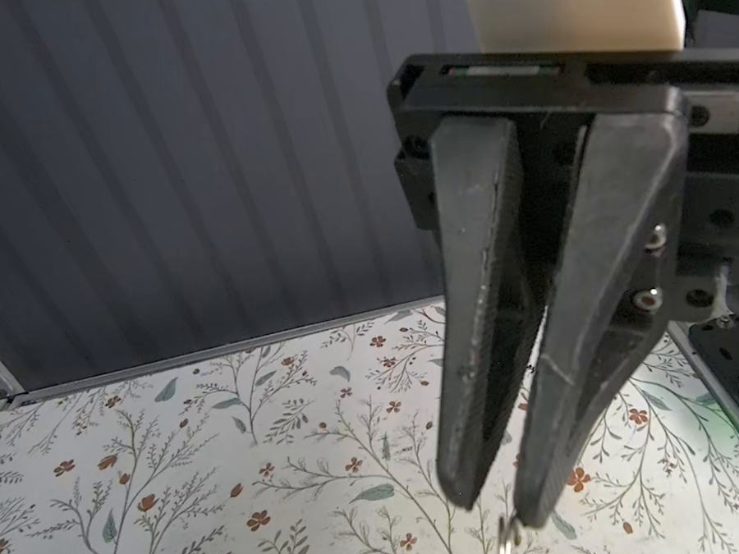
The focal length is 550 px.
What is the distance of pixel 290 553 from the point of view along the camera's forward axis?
0.43 m

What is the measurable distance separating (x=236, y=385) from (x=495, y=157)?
514mm

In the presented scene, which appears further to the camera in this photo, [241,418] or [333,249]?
[333,249]

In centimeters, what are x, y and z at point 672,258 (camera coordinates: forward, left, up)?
(13.3, -8.0, 0.5)

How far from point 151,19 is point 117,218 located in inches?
7.64

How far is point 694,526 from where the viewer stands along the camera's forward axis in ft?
1.11

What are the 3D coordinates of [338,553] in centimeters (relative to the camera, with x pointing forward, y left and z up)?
(41.3, 1.8, -18.9)

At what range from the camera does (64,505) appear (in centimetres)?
53.3

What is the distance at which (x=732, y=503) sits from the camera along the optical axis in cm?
34.1

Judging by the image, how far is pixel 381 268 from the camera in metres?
0.68

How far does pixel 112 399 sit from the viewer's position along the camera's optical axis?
2.071 ft

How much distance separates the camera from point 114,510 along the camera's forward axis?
1.678 feet

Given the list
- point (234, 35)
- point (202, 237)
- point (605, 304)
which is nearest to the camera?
point (605, 304)

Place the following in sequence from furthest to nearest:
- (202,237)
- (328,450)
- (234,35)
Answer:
(202,237)
(234,35)
(328,450)

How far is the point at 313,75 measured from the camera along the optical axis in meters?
0.57

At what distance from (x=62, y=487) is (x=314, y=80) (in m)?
0.41

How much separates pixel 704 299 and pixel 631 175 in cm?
5.7

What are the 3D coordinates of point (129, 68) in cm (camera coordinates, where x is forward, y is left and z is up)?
(56.9, 20.5, 17.4)

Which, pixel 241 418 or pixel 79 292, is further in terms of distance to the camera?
pixel 79 292

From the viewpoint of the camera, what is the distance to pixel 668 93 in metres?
0.11

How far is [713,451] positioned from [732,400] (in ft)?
0.19

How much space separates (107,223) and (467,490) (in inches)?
23.97

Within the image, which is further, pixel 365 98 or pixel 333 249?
pixel 333 249
